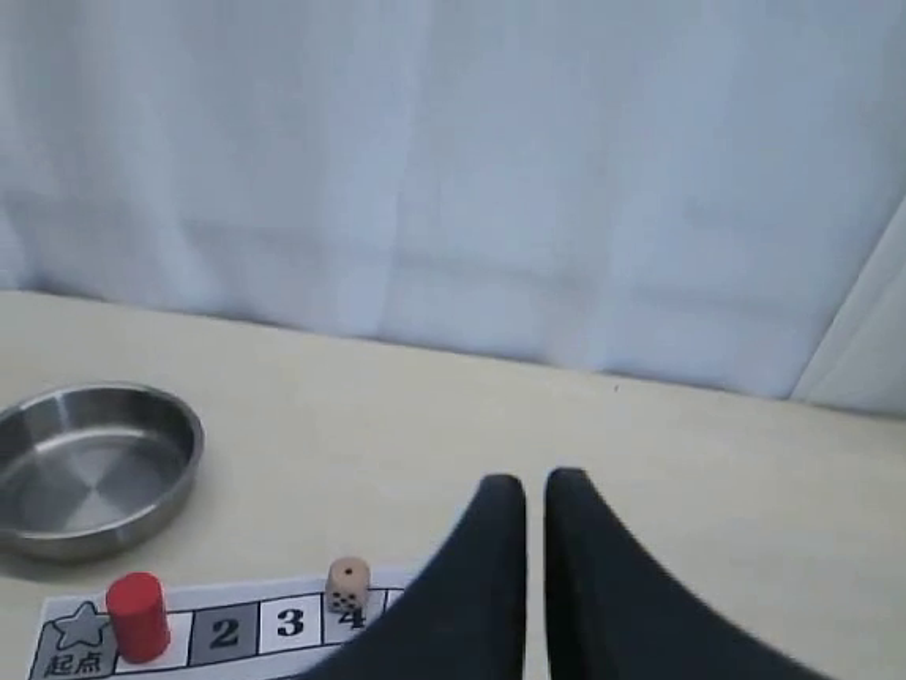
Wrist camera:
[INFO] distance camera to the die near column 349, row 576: 591 mm
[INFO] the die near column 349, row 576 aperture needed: 30 mm
